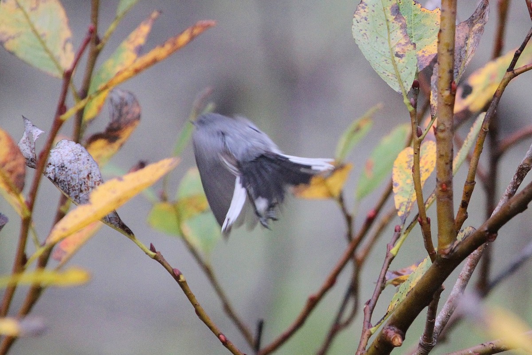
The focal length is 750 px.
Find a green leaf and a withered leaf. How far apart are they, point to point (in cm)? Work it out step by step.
Green leaf: pixel (118, 64), depth ≈ 33.8 cm
Withered leaf: pixel (69, 170), depth ≈ 26.8 cm
Difference in the image plane ≈ 4.9 cm
Depth difference = 33.8 − 26.8 = 7.0 cm
Straight-line distance = √(difference in the image plane² + depth difference²) = √(4.9² + 7.0²) = 8.5 cm
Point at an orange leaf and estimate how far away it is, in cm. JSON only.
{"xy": [324, 184], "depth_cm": 37.5}
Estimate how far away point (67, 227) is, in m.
0.257
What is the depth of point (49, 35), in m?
0.318
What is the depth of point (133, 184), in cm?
25.0
